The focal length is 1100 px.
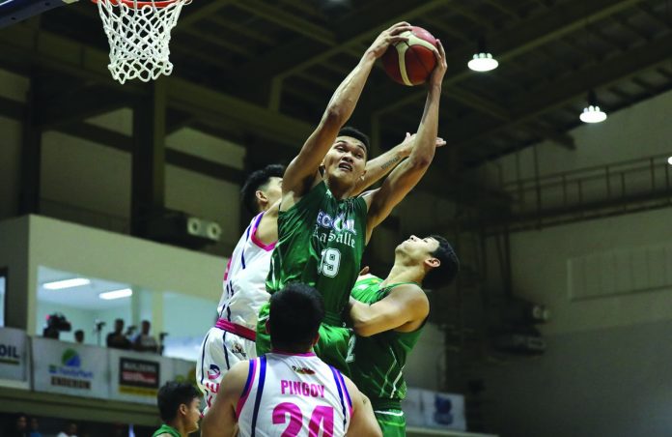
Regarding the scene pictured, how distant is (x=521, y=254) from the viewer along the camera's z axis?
3256cm

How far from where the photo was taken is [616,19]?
2689cm

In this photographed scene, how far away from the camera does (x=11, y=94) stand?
2422 cm

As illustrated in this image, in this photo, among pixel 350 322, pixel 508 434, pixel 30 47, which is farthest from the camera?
pixel 508 434

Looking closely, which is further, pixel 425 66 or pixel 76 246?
pixel 76 246

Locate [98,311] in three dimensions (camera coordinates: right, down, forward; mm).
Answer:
(-6073, 2387, 28234)

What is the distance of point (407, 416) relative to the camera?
84.7 ft

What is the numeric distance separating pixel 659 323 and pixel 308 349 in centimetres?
2618

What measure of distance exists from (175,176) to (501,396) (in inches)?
468

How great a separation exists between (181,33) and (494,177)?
12.5 m

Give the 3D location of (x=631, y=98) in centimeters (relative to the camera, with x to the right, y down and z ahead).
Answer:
(831, -337, 3094)

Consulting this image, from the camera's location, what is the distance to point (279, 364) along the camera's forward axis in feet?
15.5

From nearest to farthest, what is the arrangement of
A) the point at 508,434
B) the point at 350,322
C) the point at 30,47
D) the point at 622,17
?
the point at 350,322, the point at 30,47, the point at 622,17, the point at 508,434

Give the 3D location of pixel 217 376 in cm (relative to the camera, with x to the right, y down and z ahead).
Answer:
(-74, 99, 691)

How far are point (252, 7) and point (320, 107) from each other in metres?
6.67

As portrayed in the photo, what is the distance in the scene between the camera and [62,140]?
82.0 ft

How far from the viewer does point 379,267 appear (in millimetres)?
28406

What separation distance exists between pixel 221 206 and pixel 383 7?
7.50m

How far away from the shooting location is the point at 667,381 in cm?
2905

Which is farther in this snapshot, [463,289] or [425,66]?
[463,289]

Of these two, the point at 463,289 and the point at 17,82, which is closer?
the point at 17,82

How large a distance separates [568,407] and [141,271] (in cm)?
1399

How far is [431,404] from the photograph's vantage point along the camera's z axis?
27000 millimetres
